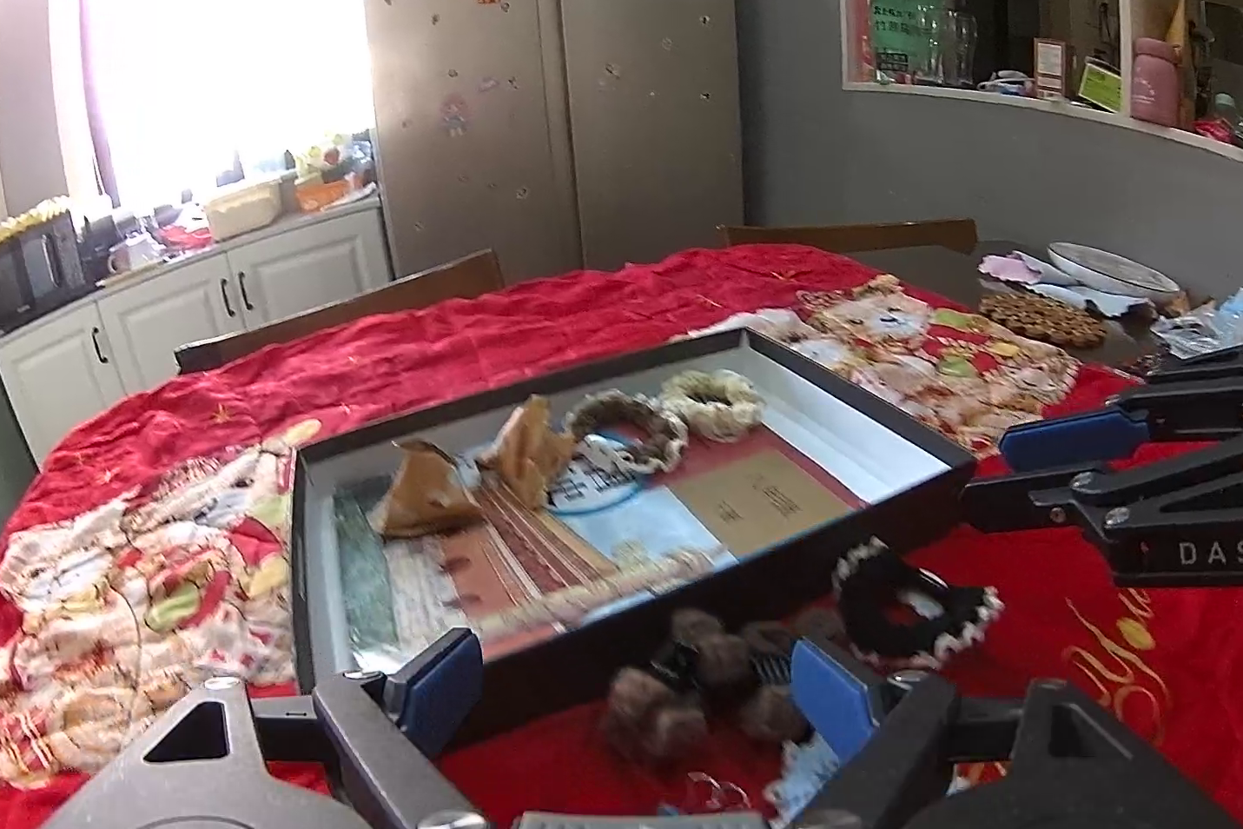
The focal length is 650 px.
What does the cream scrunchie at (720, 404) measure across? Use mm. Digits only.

63

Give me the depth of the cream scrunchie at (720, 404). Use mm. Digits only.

380

